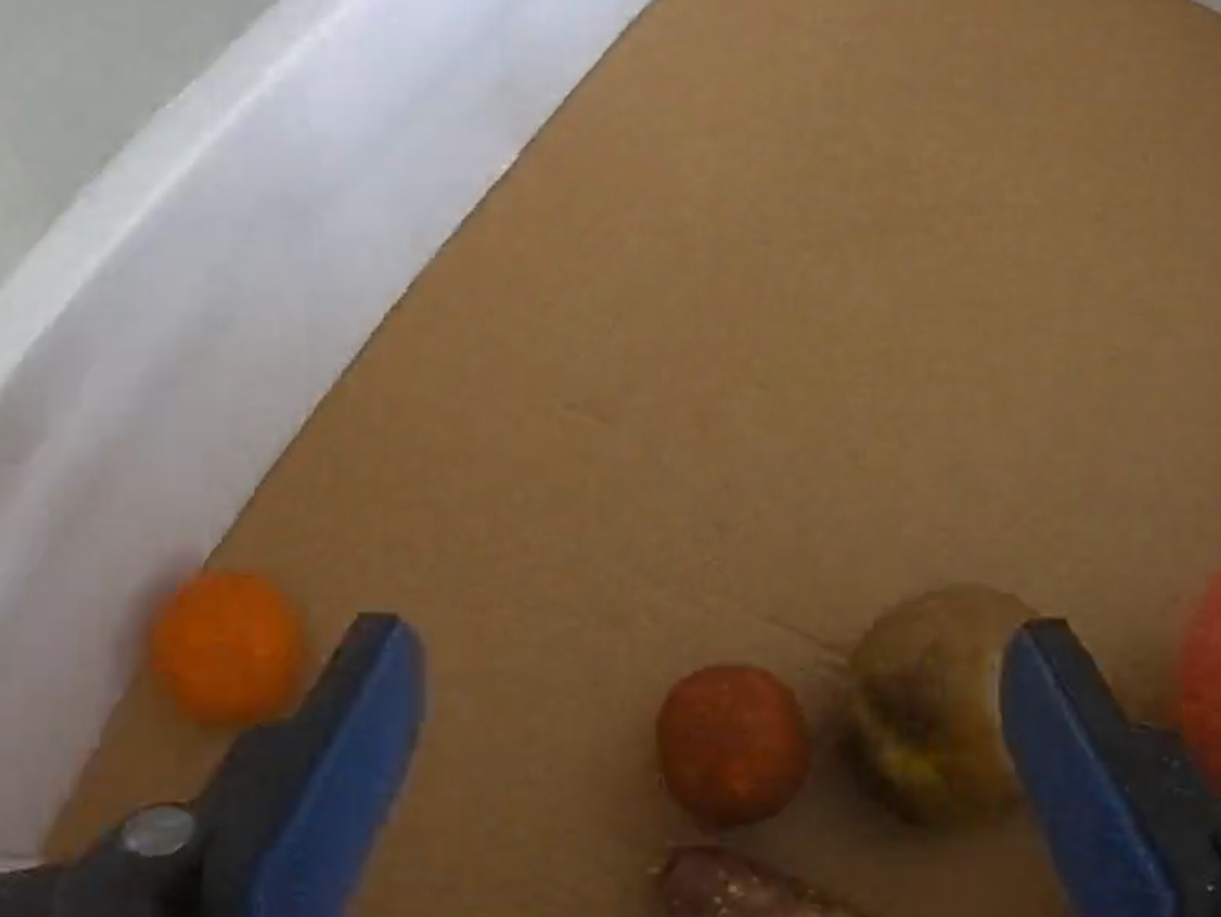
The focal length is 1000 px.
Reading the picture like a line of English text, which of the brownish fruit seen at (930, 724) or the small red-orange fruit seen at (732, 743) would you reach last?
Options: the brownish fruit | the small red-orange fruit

the brownish fruit

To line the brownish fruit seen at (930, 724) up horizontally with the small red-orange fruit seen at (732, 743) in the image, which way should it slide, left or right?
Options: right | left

left

